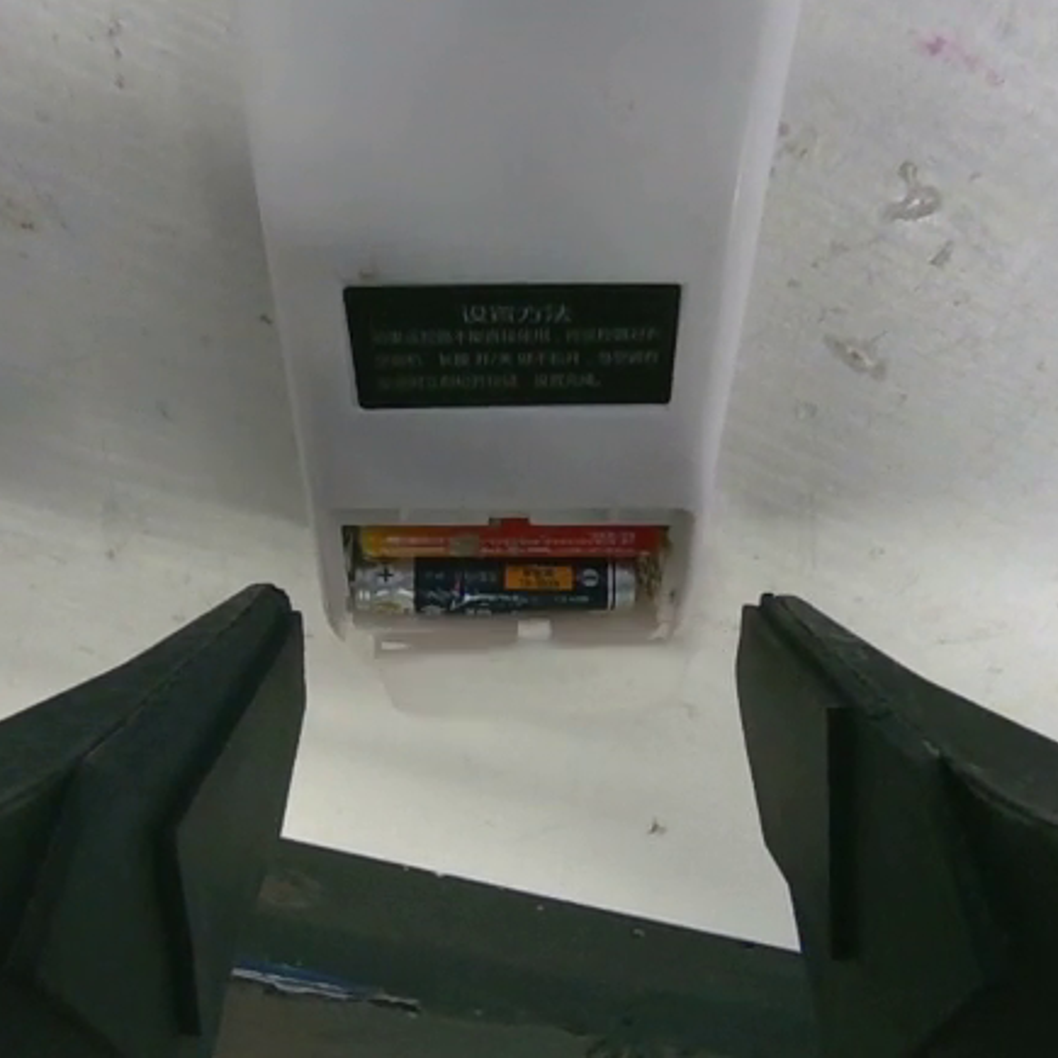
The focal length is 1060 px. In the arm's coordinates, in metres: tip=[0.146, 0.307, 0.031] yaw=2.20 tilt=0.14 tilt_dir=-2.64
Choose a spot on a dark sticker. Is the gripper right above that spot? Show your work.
Dark sticker: pixel (465, 346)
Going straight down, the gripper lands at: (518, 594)
Offset right in the picture ≈ -0.005 m
Offset up in the picture ≈ 0.044 m
Picture right, in the arm's axes = (cos(yaw), sin(yaw)) = (cos(2.20), sin(2.20)) = (-0.589, 0.808)
Picture up, in the arm's axes = (-sin(yaw), cos(yaw)) = (-0.808, -0.589)
Move = offset right × picture right + offset up × picture up = -0.005 × (-0.589, 0.808) + 0.044 × (-0.808, -0.589) = (-0.033, -0.030) m
New position = tip + move = (0.146, 0.307) + (-0.033, -0.030) = (0.113, 0.277) m
Length of the move = √((-0.033)² + (-0.030)²) = 0.045 m
Lined up (within 0.02 m)? 0.045 ≥ 0.02, so no
